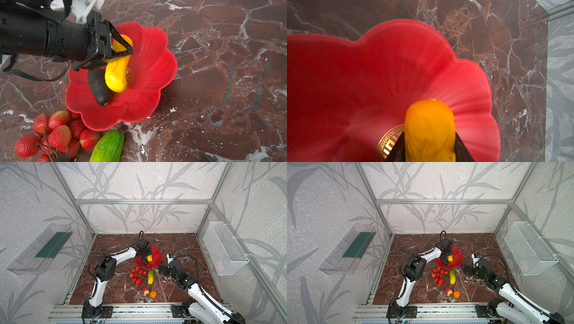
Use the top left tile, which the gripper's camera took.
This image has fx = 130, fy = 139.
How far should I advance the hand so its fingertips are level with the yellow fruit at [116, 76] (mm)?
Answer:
178 millimeters
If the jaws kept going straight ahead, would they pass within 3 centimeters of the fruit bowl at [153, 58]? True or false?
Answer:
False
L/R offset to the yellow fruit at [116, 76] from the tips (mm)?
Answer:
Left 30 millimeters
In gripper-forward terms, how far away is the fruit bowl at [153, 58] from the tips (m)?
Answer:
0.241 meters
